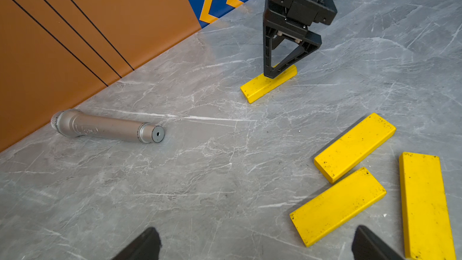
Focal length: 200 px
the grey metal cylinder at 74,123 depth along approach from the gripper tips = 10 in
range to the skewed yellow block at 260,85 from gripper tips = 9 in
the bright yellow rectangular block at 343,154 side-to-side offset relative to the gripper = 4 in right
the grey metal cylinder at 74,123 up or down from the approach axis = down
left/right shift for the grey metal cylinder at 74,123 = 13 in left
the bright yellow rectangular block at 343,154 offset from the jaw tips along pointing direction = 5 in
